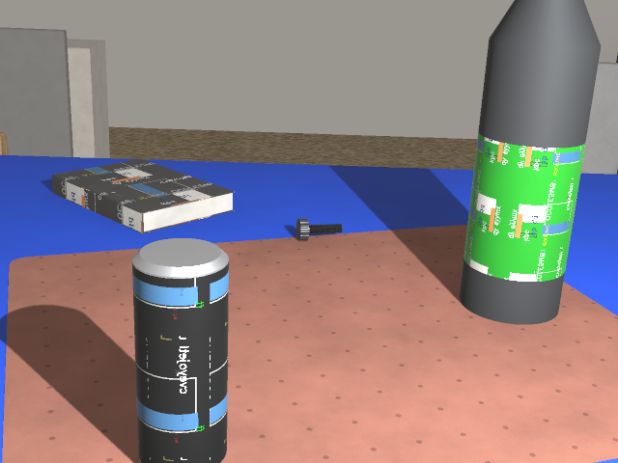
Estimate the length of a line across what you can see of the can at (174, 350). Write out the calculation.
Actual size: about 5.1 cm
Edge pixels: (135, 350), (227, 350)
Apparent size = 227 - 135 = 92 px
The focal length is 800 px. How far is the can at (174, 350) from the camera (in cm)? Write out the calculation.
Depth = focal length * actual size / apparent size = 800 * 5.1 / 92 = 44.3 cm
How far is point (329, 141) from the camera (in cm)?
509.1
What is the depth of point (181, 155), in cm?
458.3
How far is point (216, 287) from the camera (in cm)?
43.7
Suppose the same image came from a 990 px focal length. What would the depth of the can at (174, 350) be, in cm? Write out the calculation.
Depth = focal length * actual size / apparent size = 990 * 5.1 / 92 = 54.9 cm
